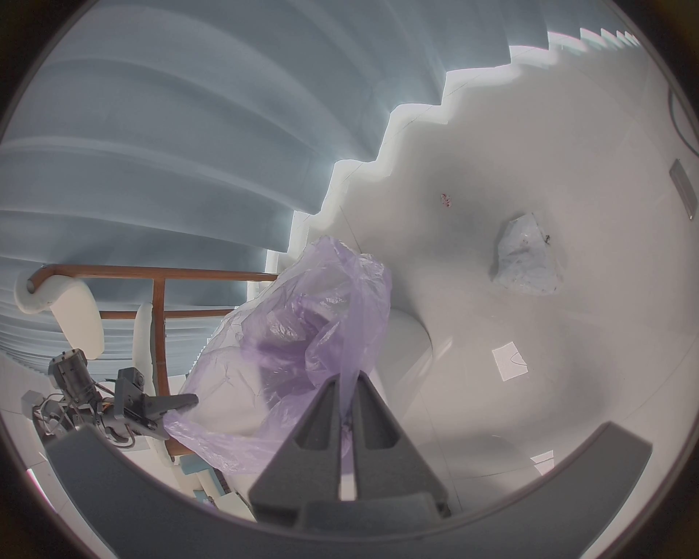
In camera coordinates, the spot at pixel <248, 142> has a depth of 30cm.
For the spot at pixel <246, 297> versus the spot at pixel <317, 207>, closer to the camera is the spot at pixel <317, 207>.
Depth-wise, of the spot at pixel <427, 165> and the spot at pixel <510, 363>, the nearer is the spot at pixel <510, 363>.
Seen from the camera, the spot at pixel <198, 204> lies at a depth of 36cm.
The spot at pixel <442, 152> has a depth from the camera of 33cm.
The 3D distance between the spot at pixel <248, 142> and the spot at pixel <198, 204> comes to 20cm.
